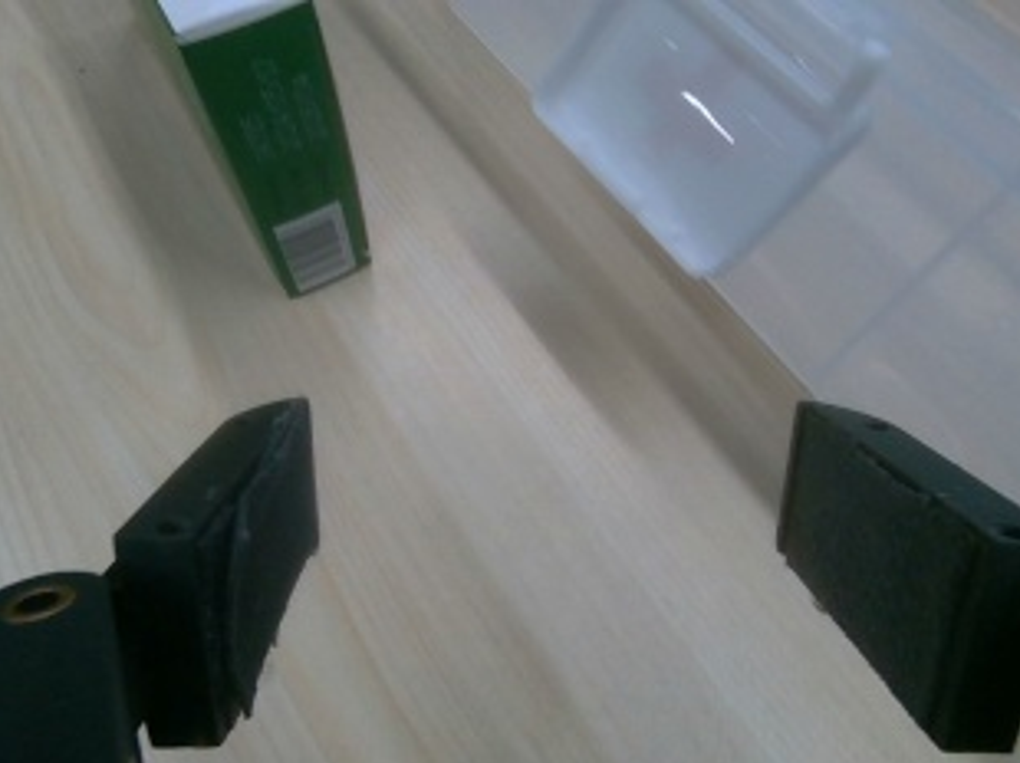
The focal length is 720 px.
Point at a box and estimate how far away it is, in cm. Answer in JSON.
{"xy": [248, 41], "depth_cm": 14.0}
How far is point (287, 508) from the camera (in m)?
0.090
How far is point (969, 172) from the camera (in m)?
0.168
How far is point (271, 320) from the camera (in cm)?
21.4
